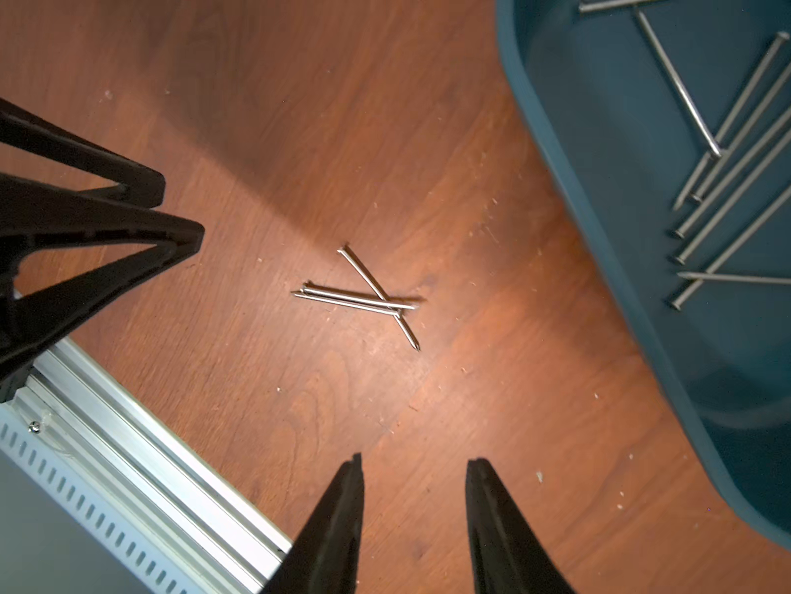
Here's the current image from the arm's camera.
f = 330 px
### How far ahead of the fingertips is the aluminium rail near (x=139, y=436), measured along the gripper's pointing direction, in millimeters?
118

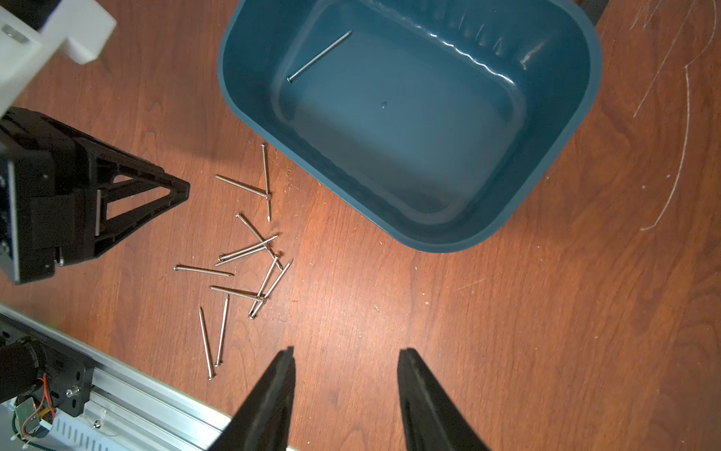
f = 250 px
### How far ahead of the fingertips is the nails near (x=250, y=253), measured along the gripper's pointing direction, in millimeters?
158

